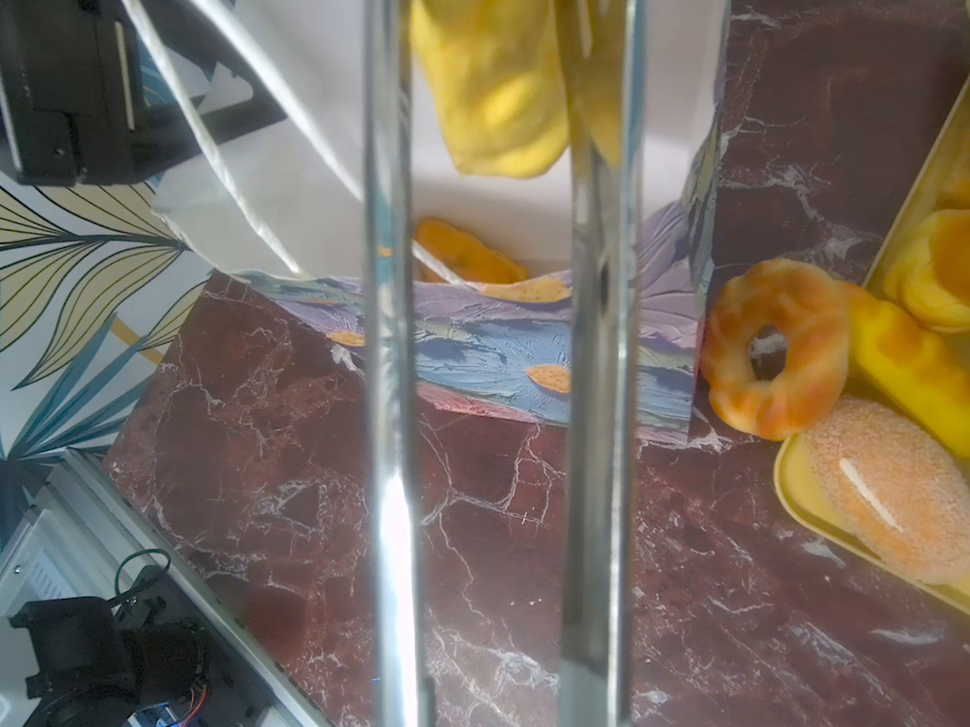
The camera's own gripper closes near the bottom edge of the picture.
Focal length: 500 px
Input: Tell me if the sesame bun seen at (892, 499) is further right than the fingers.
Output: yes
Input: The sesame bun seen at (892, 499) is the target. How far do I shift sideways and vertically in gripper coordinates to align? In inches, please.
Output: It's 8.5 in to the right and 2.9 in down.
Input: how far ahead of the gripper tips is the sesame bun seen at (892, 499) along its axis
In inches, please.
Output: 6.6 in from the fingertips.
